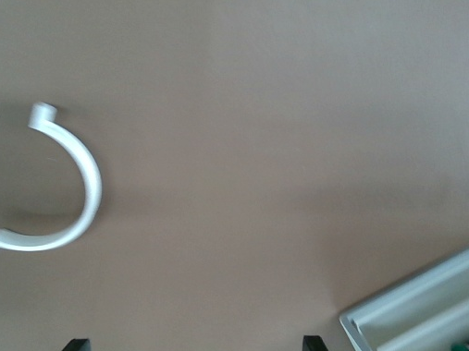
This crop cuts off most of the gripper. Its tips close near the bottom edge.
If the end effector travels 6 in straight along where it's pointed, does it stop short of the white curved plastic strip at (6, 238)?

Yes.

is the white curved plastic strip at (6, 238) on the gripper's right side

No.

